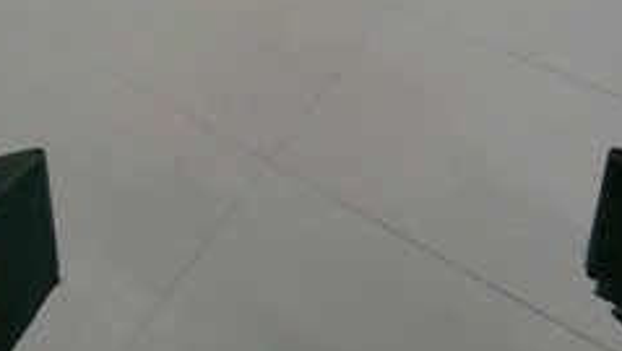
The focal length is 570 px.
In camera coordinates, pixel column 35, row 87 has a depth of 22.7 centimeters.
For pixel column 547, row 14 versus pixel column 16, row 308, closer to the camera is pixel column 16, row 308.
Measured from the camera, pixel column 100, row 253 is 19.1 centimeters away.
